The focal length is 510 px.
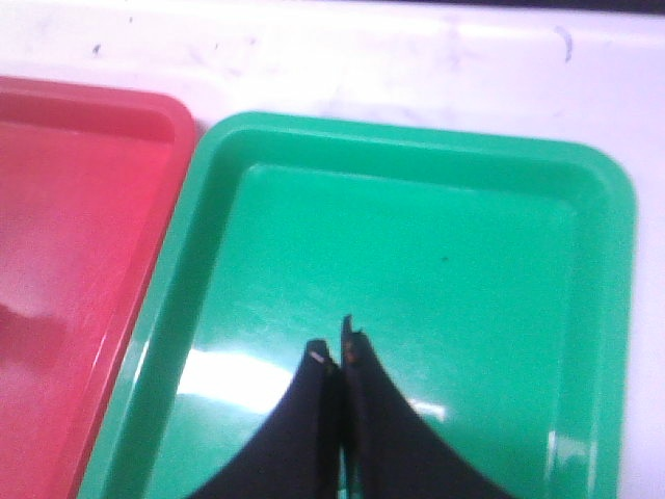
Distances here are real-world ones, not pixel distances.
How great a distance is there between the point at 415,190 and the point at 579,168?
9.3cm

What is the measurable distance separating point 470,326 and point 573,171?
0.343ft

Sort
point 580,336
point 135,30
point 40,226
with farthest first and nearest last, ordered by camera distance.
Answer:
point 135,30 > point 40,226 > point 580,336

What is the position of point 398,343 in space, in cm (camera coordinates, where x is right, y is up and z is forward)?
(4.0, -6.2, 29.7)

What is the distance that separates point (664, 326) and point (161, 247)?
0.287 m

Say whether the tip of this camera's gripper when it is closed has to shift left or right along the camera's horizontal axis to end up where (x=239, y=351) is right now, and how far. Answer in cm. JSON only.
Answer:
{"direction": "left", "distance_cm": 5.7}

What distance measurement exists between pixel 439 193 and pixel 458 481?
0.889 feet

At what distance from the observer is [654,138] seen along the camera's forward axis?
316 mm

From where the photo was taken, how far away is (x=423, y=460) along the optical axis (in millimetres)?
69

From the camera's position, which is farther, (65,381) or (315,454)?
(65,381)

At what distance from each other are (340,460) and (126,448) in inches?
8.36

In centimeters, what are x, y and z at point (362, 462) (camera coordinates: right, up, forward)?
(0.4, -3.0, 7.0)

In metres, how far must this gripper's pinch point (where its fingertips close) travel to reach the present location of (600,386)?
0.186

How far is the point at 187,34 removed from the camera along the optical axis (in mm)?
399

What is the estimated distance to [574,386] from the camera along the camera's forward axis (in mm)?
264

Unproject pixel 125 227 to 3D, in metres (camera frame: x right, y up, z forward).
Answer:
(-0.139, 0.007, 0.351)

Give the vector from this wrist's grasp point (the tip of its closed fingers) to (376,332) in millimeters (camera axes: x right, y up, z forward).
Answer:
(25, -24, 185)

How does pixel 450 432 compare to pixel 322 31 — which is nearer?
pixel 450 432

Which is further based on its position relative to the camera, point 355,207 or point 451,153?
point 355,207

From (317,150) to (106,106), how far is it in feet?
0.492

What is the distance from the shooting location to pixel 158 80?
389 mm

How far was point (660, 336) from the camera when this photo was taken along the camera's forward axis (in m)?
0.278

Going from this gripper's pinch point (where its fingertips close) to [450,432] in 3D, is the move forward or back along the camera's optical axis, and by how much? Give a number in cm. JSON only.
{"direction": "forward", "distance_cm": 16.0}

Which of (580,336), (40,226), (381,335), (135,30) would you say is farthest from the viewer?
(135,30)

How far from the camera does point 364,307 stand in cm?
30.8

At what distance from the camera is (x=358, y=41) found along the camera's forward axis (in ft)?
1.223

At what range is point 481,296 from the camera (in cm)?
29.8
